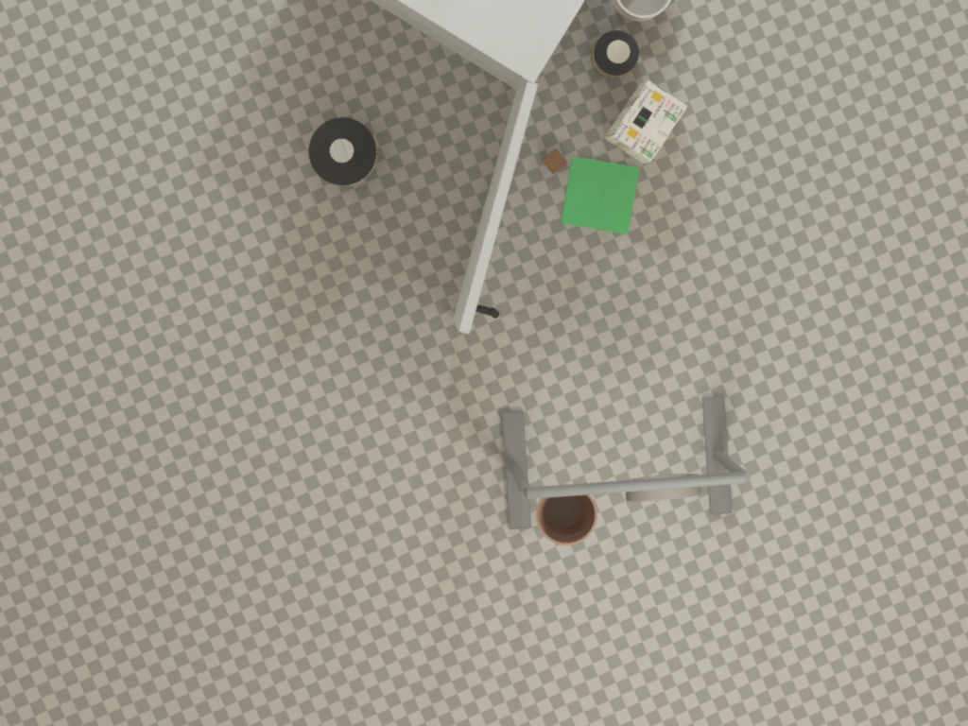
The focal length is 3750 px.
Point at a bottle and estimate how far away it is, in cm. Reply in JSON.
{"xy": [342, 151], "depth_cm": 477.5}
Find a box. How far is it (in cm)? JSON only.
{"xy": [646, 122], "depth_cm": 491.3}
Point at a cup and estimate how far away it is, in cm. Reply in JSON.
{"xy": [566, 518], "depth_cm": 481.0}
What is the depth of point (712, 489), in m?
5.105
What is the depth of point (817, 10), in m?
5.092
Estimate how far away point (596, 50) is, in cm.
499.2
